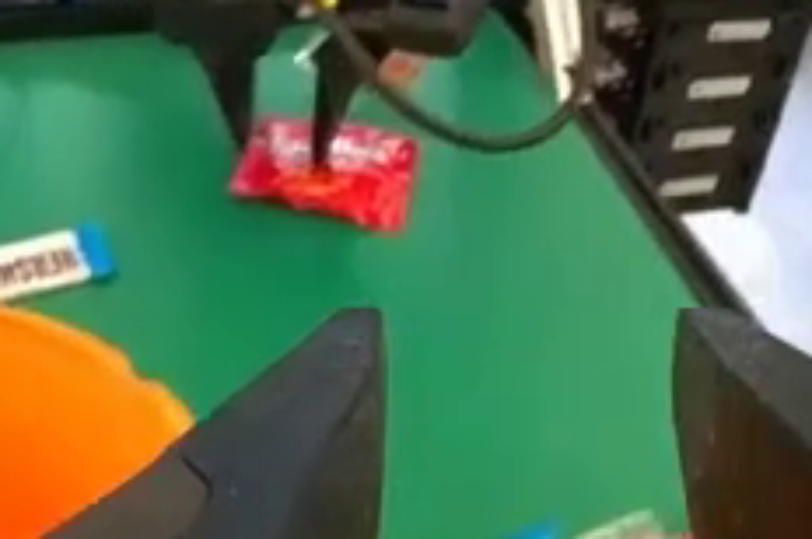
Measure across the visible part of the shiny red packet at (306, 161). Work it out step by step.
Physical size ≈ 8.2 cm
Edge pixels: (248, 147), (411, 188)
Size in the image = √((411 - 248)² + (188 - 147)²) = 168 px
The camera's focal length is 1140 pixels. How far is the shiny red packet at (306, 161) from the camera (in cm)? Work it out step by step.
Depth = focal length · physical size / size in the image = 1140 · 8.2 / 168 = 55.6 cm
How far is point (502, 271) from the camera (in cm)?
50.6
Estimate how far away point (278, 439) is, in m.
0.075
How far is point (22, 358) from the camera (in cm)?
27.3
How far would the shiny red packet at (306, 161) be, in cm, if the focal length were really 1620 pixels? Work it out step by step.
Depth = focal length · physical size / size in the image = 1620 · 8.2 / 168 = 79.1 cm
